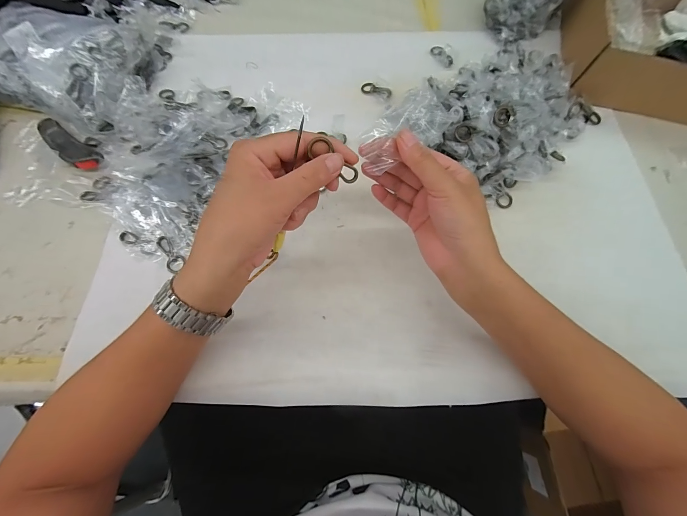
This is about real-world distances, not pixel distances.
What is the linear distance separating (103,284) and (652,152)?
0.753 meters

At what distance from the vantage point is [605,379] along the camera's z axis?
24.2cm

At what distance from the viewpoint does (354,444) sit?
1.523ft

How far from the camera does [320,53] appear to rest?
0.487 metres

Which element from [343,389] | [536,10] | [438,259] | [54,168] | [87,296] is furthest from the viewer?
[536,10]

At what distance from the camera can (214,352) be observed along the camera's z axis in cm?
29.8

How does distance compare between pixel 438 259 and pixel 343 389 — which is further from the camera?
pixel 343 389

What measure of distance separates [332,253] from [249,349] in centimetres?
14.5

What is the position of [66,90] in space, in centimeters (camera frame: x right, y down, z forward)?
(-37.5, -22.7, 39.2)

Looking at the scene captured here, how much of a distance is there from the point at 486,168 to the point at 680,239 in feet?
0.854

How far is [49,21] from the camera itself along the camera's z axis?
40.5 cm

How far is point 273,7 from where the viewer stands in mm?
535

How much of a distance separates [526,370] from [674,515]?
13.0 cm

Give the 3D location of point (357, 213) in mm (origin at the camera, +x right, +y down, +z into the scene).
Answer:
(19, -58, 382)

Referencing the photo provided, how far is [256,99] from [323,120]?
0.105 metres

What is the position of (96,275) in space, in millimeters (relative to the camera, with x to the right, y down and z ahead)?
(-297, 21, 349)

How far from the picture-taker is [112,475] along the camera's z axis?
249 mm

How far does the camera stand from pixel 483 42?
1.595 ft

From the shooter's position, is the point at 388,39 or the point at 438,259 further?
the point at 388,39

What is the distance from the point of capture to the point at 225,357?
0.301 meters

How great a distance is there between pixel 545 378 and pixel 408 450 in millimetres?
287

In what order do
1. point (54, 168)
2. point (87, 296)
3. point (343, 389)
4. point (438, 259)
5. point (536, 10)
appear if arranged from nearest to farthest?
point (438, 259)
point (343, 389)
point (87, 296)
point (54, 168)
point (536, 10)

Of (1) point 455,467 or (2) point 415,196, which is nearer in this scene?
(2) point 415,196
